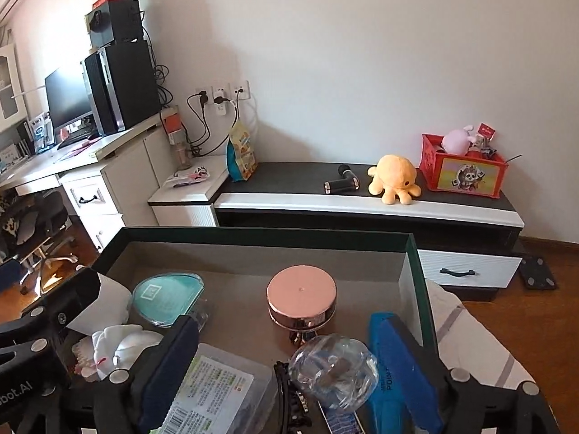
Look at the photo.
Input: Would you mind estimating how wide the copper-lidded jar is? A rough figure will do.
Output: I'd put it at 4 cm.
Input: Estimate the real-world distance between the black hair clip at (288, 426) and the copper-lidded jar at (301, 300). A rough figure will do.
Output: Around 8 cm, point to point.
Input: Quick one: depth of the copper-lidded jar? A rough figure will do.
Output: Maybe 17 cm.
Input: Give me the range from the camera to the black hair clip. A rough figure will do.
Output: 13 cm from the camera.
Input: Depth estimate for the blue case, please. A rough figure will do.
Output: Roughly 14 cm.
